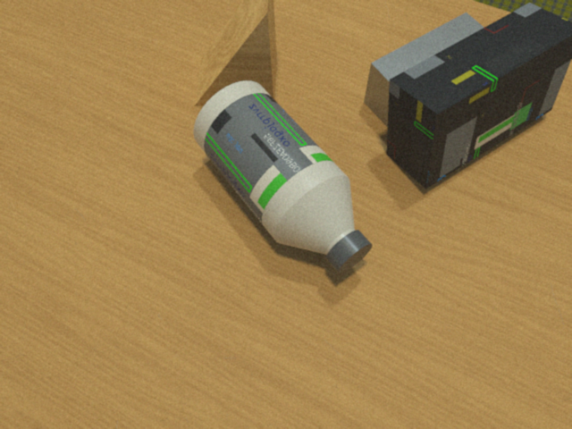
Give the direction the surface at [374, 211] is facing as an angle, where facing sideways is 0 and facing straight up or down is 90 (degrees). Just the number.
90
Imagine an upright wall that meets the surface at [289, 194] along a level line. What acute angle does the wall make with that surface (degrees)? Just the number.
64
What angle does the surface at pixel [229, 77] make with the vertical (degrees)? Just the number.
0
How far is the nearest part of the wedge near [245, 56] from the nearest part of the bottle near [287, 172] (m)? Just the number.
0.017
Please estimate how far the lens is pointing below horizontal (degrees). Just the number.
64
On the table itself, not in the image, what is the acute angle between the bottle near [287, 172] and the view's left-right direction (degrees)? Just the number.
53
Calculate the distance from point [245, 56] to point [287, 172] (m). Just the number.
0.116
